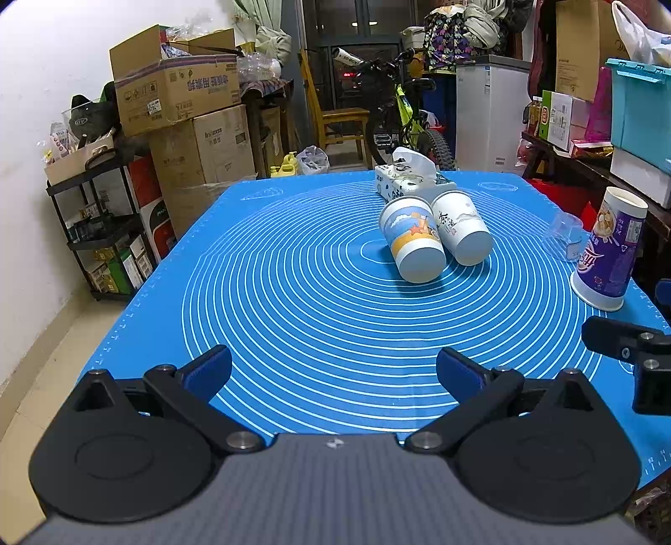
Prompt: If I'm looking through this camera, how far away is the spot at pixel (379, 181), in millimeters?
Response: 527 mm.

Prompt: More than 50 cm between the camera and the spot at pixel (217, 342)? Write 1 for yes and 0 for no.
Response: 0

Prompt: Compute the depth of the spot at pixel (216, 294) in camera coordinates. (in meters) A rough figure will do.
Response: 0.34 m.

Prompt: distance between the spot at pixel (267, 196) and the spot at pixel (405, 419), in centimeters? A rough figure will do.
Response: 50 cm.

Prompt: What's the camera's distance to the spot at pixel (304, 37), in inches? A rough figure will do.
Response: 76 in.

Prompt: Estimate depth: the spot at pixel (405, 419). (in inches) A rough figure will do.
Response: 8 in.

